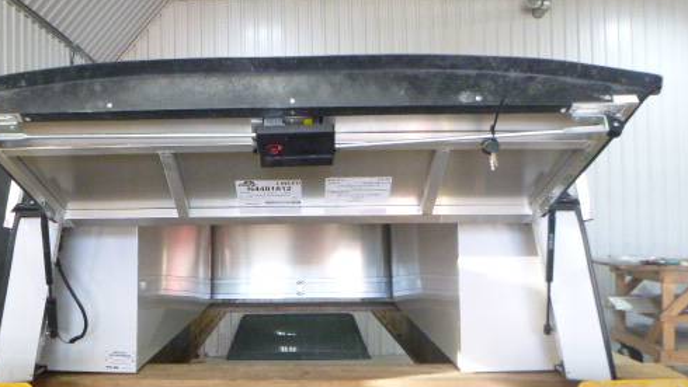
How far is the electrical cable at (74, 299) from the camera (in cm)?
179.0
